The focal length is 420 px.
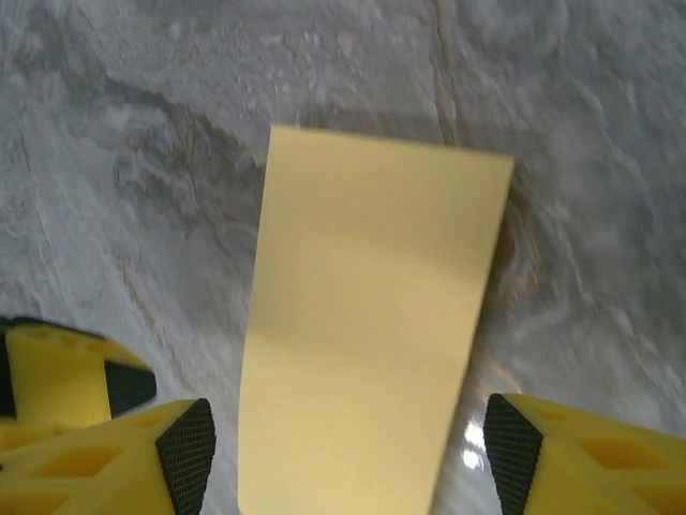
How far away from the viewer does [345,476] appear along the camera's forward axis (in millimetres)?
164

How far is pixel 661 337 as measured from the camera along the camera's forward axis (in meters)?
0.108

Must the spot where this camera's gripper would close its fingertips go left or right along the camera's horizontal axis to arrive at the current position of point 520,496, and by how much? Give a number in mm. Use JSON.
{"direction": "right", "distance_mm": 32}

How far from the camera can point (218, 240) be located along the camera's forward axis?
0.220 m

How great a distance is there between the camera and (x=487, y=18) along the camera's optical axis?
0.130m

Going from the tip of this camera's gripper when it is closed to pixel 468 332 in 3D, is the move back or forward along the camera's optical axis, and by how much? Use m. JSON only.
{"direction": "forward", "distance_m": 0.037}

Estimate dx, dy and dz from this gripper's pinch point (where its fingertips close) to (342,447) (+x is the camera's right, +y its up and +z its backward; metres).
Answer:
(-0.002, -0.039, -0.070)

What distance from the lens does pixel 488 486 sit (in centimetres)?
13.9

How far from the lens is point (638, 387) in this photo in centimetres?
11.2

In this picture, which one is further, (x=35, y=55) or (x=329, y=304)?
(x=35, y=55)

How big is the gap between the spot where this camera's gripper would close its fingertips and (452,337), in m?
0.053

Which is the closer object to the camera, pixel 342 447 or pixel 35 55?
pixel 342 447

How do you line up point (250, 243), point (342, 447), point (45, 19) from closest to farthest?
point (342, 447) → point (250, 243) → point (45, 19)

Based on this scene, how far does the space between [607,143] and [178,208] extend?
8.33 inches

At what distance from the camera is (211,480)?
0.238 metres

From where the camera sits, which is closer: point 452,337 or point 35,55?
point 452,337

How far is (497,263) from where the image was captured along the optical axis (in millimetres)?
133

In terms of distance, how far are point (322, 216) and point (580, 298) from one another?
0.295ft

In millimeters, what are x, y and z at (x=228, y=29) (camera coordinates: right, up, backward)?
(-57, 113, -205)

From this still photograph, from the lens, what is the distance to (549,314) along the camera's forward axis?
124 mm

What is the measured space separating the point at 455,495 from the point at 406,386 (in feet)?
0.141

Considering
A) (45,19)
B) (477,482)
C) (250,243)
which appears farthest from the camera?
(45,19)

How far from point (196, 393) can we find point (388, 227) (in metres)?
0.167

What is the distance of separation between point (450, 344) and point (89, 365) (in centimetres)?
15.1

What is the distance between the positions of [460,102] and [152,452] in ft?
0.420

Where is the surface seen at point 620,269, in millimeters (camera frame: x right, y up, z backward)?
(75, -3, -113)

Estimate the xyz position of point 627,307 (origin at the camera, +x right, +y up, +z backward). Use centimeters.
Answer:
(7.6, -1.3, -11.2)
